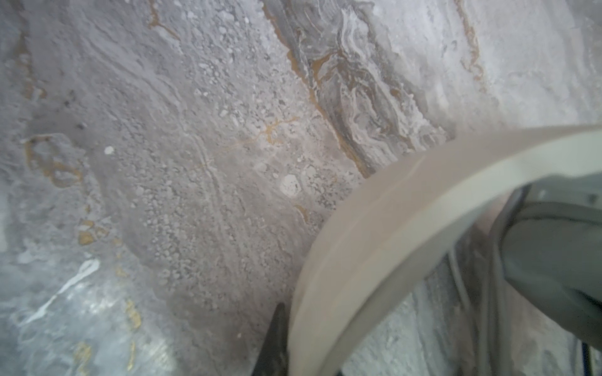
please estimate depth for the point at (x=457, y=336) The point at (x=457, y=336) sits about 12.6 cm away.
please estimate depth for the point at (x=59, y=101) The point at (x=59, y=101) sits about 8.3 cm away.
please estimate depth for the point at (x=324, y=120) The point at (x=324, y=120) sits about 11.2 cm away.
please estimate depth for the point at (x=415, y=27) The point at (x=415, y=27) sits about 13.3 cm away.
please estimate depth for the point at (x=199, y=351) The point at (x=199, y=351) sits about 9.0 cm away.
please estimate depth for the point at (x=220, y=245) The point at (x=220, y=245) sits about 9.5 cm away.
